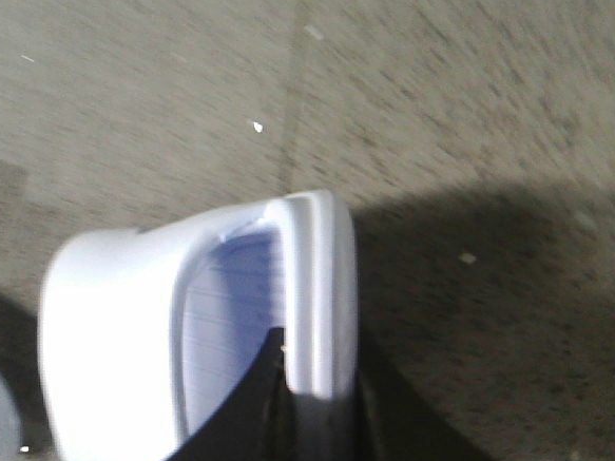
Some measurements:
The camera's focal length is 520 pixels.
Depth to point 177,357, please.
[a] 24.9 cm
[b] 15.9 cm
[b]

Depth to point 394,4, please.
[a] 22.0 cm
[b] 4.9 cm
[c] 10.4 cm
[a]

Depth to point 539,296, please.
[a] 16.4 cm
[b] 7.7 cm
[a]

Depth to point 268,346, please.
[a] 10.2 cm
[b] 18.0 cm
[a]

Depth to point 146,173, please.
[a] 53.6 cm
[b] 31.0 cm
[b]

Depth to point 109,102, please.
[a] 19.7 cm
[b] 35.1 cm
[b]

